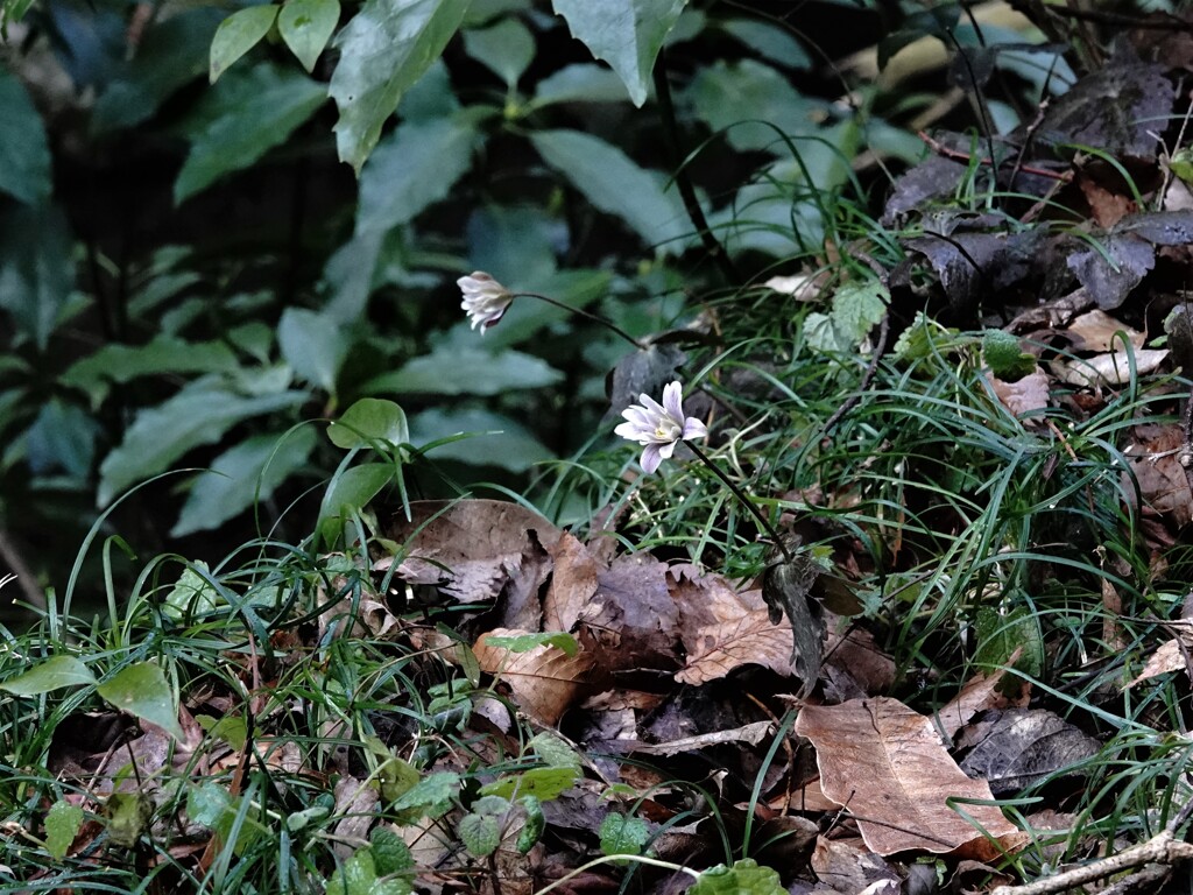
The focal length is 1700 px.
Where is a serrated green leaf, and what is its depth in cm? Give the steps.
Position in the image: (182, 431)
Edge pixels: (100, 471), (305, 393)
Span in pixels = sqrt((305 - 100)**2 + (471 - 393)**2) = 219 px
Physical span ~ 10.1 cm
Depth = focal length * physical span / span in pixels = 1700 * 10.1 / 219 = 78.4 cm
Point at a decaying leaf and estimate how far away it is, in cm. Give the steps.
Position in the image: (901, 781)
Edge pixels: (800, 709), (996, 852)
Span in pixels = sqrt((996 - 800)**2 + (852 - 709)**2) = 243 px
Physical span ~ 6.6 cm
Depth = focal length * physical span / span in pixels = 1700 * 6.6 / 243 = 46.2 cm
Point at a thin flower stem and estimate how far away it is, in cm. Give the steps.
Position in the image: (583, 315)
Edge pixels: (513, 293), (641, 343)
Span in pixels = sqrt((641 - 513)**2 + (343 - 293)**2) = 137 px
Physical span ~ 4.6 cm
Depth = focal length * physical span / span in pixels = 1700 * 4.6 / 137 = 57.1 cm
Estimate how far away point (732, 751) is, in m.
0.476
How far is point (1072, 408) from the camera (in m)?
0.554
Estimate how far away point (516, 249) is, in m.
0.860
